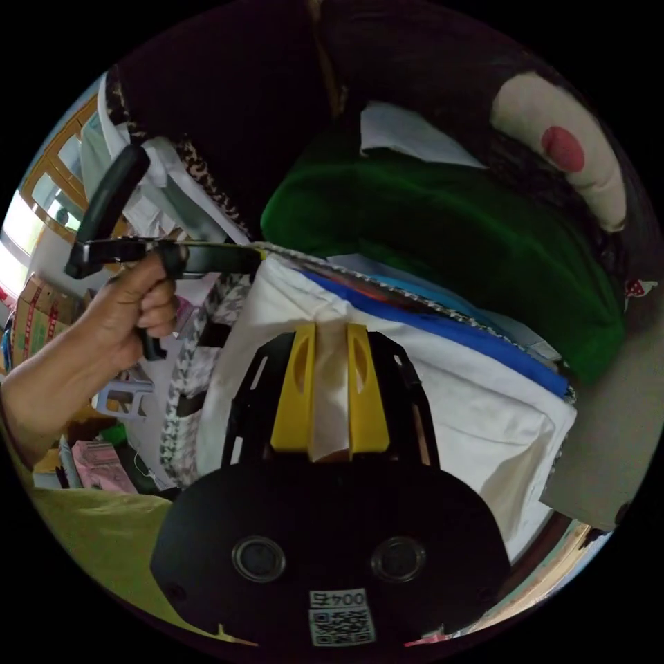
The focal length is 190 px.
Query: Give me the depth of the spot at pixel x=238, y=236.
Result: Somewhere near 18.3 in.
